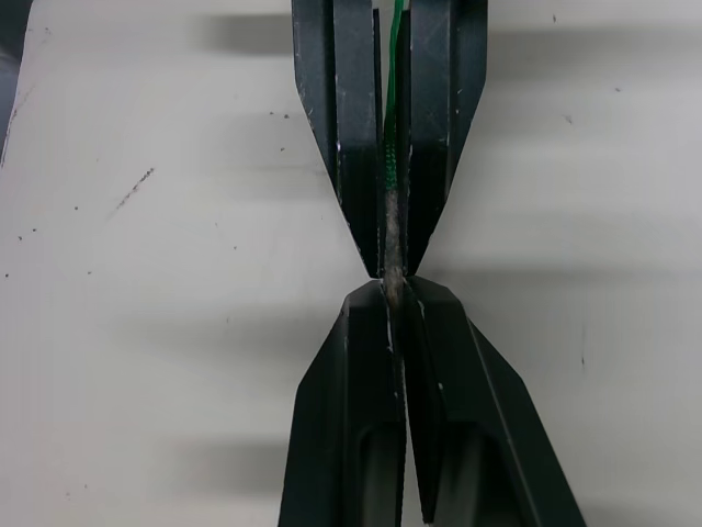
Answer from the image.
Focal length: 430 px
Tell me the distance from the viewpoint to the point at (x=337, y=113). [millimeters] ~78 mm
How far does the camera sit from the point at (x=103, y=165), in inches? ~5.0 in
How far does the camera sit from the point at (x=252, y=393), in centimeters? ~11.1 cm
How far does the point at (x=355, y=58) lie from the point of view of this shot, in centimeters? ~7.7 cm
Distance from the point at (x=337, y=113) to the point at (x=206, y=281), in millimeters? ~64 mm
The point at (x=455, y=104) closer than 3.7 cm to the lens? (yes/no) No
